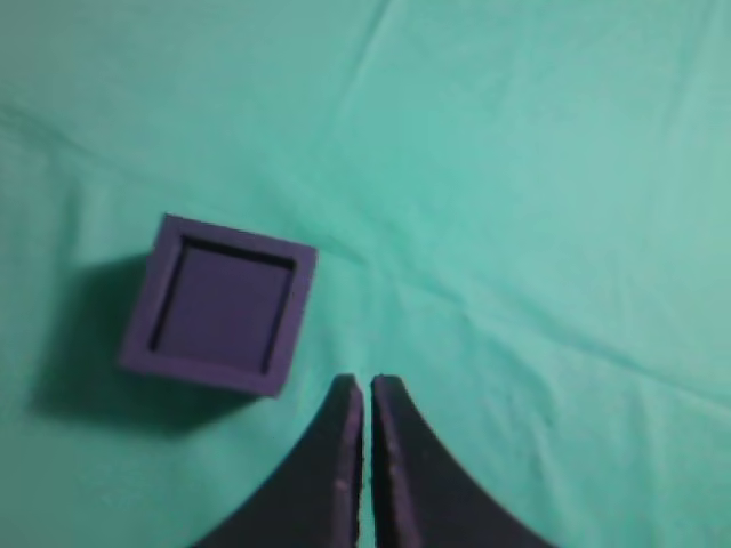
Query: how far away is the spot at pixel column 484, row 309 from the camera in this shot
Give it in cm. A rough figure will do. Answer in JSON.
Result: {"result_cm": 38}
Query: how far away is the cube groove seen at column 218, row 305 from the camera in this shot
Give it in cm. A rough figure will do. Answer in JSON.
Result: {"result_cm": 29}
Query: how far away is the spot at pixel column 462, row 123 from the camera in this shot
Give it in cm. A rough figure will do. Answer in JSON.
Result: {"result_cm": 40}
